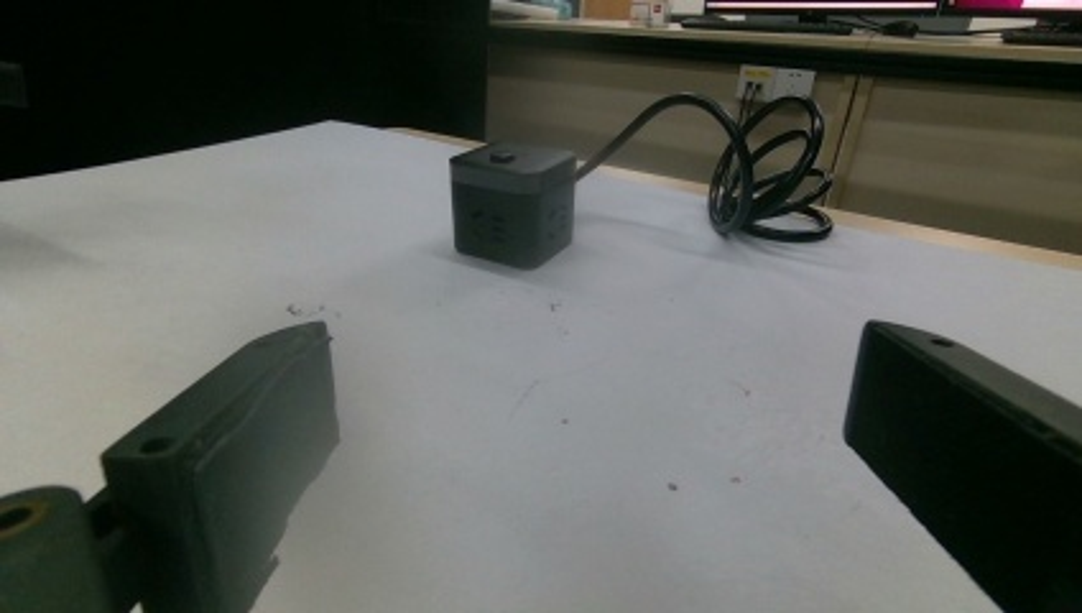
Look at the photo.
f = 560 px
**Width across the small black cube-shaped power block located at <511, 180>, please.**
71 mm

